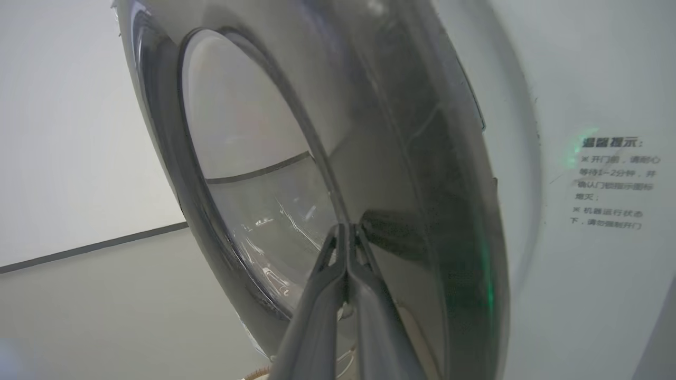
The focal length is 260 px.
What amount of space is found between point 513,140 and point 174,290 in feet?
3.656

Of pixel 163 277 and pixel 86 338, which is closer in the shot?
pixel 86 338

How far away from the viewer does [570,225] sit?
0.130 m

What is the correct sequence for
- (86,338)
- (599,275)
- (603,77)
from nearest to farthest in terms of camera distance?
(603,77) → (599,275) → (86,338)

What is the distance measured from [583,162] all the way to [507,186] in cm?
4.1

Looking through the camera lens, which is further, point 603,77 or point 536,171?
point 536,171

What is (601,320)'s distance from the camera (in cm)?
13.6

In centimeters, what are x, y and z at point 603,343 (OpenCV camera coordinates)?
(15.3, 9.0, 14.0)

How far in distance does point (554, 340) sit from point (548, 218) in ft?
0.285

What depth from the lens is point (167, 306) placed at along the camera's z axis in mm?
840

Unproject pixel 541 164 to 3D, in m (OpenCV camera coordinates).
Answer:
(0.106, -0.012, 0.132)

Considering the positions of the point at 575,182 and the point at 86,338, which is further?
the point at 86,338

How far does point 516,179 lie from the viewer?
0.489 ft

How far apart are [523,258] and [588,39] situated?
121 mm

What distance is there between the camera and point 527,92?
0.123 meters

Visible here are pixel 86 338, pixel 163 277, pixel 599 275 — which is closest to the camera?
pixel 599 275

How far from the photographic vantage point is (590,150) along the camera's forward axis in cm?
11.4

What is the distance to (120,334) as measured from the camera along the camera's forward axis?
0.758 m

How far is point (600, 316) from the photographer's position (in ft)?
0.446

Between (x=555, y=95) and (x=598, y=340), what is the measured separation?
0.143 meters

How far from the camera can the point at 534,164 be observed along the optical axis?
13.6cm

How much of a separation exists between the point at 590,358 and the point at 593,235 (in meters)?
0.086

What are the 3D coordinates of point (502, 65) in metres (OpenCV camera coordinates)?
(0.084, -0.062, 0.129)
